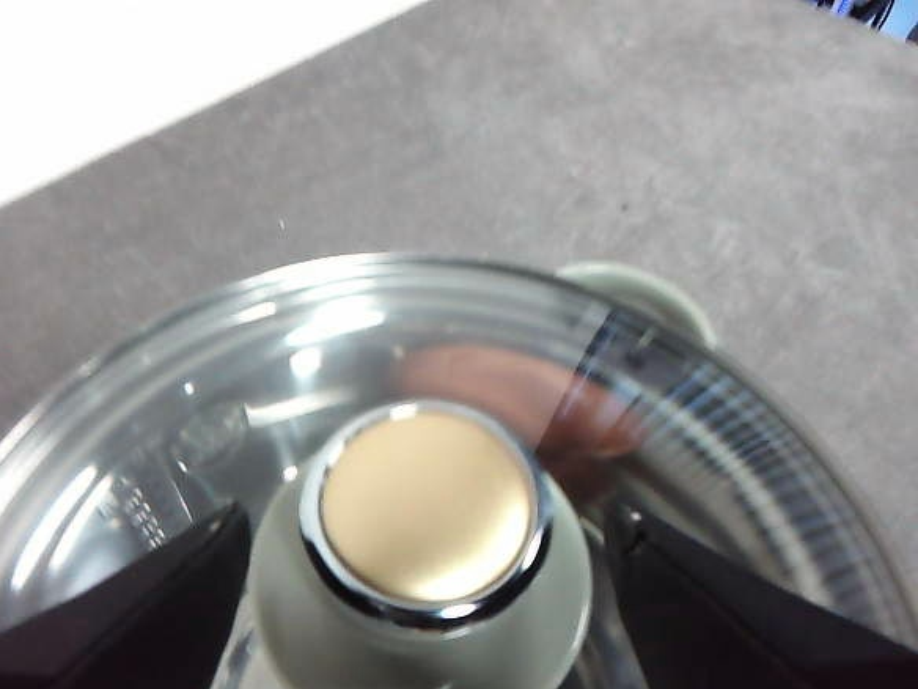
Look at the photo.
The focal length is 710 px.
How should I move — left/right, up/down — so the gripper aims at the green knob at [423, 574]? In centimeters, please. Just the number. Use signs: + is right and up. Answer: +0.0, -0.5
